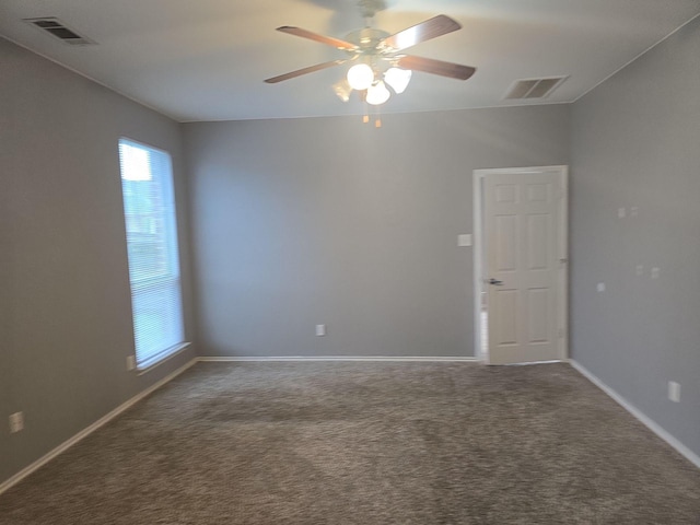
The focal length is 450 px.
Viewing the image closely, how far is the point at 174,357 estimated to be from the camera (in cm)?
468

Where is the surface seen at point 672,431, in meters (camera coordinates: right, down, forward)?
(2.12, 1.11, 2.95)

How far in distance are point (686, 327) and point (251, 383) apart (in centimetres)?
352

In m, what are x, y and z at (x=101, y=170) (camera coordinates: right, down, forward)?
(-1.99, -0.74, 3.59)

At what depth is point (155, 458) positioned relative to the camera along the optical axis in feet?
9.79

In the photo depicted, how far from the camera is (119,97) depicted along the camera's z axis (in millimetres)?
3863

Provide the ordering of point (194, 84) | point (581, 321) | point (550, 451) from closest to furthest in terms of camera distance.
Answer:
point (550, 451)
point (194, 84)
point (581, 321)

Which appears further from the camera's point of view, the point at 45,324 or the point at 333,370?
the point at 333,370

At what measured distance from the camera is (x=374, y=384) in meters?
4.21

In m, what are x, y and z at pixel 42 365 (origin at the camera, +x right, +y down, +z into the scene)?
(-2.01, 0.68, 2.94)

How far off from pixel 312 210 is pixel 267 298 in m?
1.10

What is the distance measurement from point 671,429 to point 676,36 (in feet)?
8.26

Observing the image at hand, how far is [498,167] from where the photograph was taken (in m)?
4.71

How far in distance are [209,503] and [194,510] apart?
3.4 inches

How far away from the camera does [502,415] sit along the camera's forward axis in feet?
11.3

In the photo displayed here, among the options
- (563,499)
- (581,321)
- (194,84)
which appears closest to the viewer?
(563,499)

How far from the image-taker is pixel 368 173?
483 cm

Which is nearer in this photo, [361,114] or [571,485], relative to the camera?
[571,485]

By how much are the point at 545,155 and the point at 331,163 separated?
222 centimetres

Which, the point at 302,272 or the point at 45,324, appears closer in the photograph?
the point at 45,324

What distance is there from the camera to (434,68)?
253 centimetres

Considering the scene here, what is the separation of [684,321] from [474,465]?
62.8 inches

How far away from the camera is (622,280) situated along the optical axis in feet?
11.7
